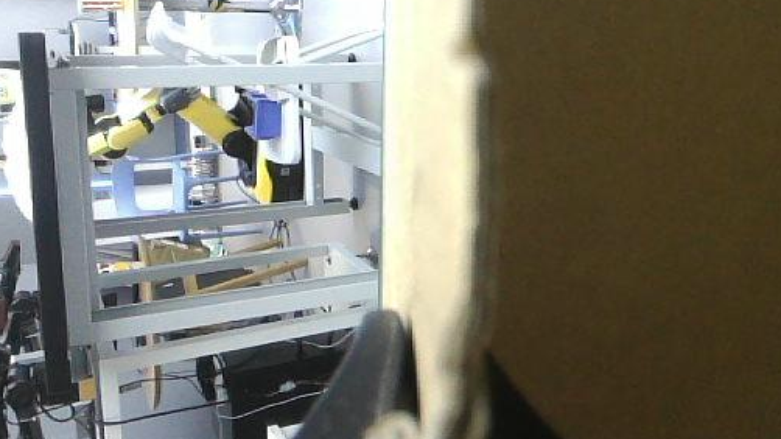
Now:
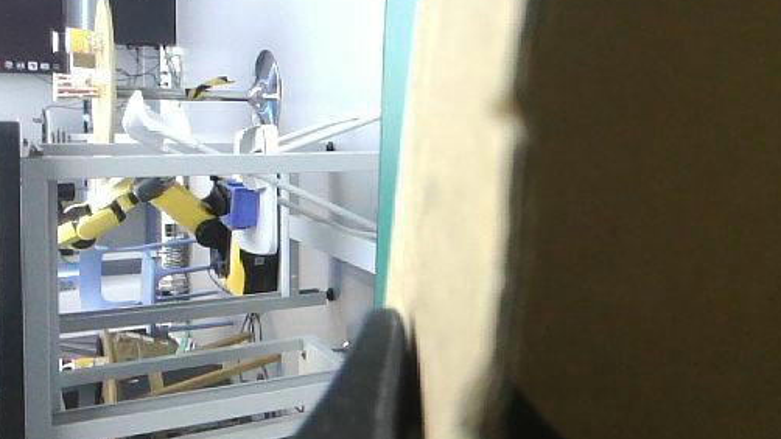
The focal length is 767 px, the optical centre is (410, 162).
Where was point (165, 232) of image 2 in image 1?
[194, 144]
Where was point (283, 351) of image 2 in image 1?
[310, 256]
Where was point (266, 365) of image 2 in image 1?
[294, 269]
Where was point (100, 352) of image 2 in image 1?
[136, 257]
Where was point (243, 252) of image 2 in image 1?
[269, 163]
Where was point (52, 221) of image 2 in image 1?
[82, 132]
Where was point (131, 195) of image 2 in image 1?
[158, 106]
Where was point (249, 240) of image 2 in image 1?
[274, 150]
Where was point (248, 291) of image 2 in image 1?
[275, 200]
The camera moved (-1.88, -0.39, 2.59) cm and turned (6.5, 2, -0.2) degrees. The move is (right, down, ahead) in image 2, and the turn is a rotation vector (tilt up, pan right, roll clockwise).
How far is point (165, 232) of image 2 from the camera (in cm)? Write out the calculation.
Same point in image 1: (194, 144)
Lens distortion: small
With the camera's turn undone = (194, 144) rotated by (-6.5, -2, 0.2) degrees = (164, 231)
Shift in x = 164 − 165 = -1 px, too small to triangulate
Depth by eye ≈ 446.1 cm
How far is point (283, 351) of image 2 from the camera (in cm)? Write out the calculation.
Same point in image 1: (310, 256)
Lens distortion: small
With the camera's turn undone = (310, 256) rotated by (-6.5, -2, 0.2) degrees = (280, 346)
Shift in y = 346 − 351 = -5 px, too small to triangulate
Depth by eye ≈ 295.1 cm
